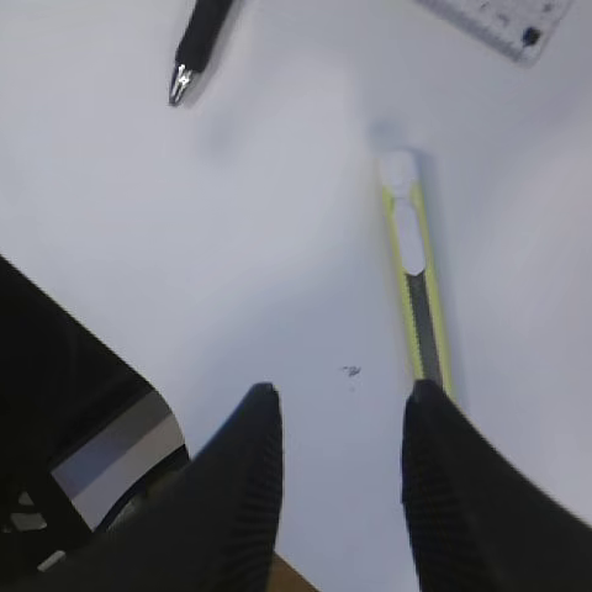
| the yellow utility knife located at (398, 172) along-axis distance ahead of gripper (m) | 0.12 |
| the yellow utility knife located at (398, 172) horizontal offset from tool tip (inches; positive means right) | +1 |
